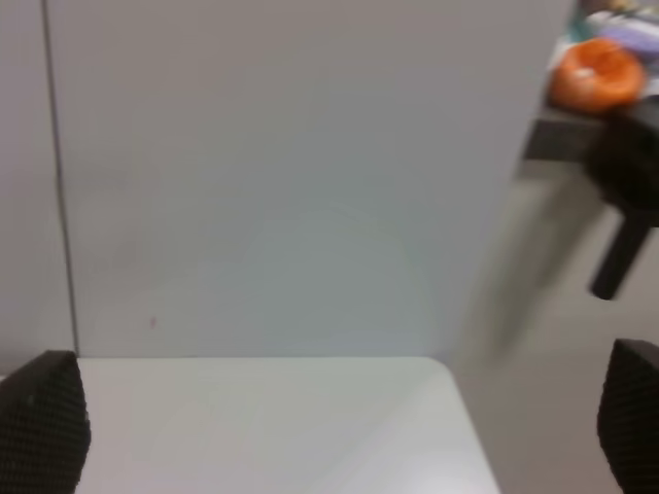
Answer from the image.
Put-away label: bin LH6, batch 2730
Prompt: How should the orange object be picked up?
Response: Gently, without knocking its neighbours.

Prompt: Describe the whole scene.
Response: A plain white surface meets large, smooth grey panels, with a dark vertical seam on the left. At the upper right, a blurry round orange object sits on a dark ledge beside other colourful things, with a black object in front. Two dark gripper fingers show at the lower left and right edges.

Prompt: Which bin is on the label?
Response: Bin LH6

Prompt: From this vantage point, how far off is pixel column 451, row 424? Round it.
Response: 59 cm

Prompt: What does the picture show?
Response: A bare white surface in front of plain grey panels, with dark gripper fingers at the lower edges and some blurry items on a dark ledge at the upper right.

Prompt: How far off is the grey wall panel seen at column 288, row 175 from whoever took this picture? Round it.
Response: 49 cm

